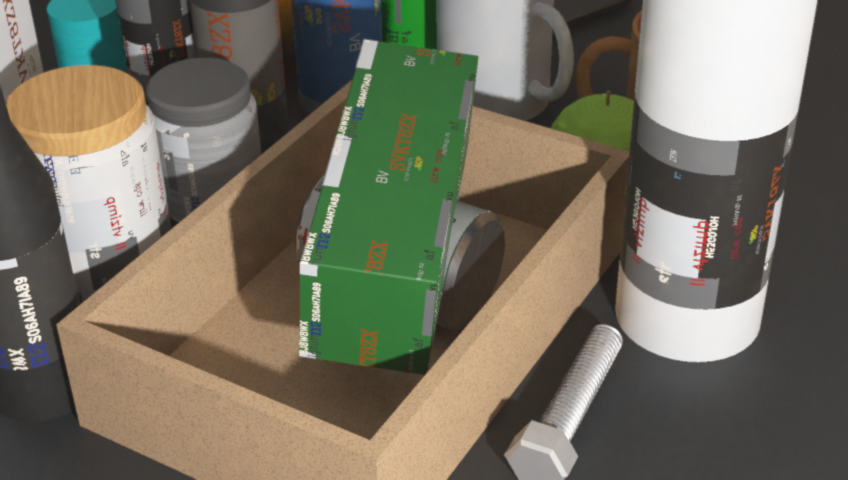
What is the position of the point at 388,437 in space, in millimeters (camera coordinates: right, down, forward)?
(-17, 95, 659)

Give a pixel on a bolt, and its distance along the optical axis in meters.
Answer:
[564, 412], 0.741 meters

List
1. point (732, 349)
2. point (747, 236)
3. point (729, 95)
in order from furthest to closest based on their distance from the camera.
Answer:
point (732, 349)
point (747, 236)
point (729, 95)

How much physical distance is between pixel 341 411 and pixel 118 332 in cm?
13.2

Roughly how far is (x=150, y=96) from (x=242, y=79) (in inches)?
2.35

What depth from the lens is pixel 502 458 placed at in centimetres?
74.9

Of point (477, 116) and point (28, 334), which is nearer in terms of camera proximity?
point (28, 334)

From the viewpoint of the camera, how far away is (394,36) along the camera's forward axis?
41.68 inches

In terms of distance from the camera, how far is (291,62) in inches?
43.21

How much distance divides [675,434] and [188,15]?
0.448 m

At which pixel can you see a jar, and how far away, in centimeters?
[202, 129], 87.2 centimeters

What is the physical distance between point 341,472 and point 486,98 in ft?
1.344

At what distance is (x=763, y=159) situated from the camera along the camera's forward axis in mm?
728

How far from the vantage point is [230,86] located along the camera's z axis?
0.882m

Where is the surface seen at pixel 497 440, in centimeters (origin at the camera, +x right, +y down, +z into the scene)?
(4.1, 11.1, 76.0)

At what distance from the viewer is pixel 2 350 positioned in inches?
29.33

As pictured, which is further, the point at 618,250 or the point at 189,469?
the point at 618,250

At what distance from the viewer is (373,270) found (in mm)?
692

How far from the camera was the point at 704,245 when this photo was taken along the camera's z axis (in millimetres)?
757
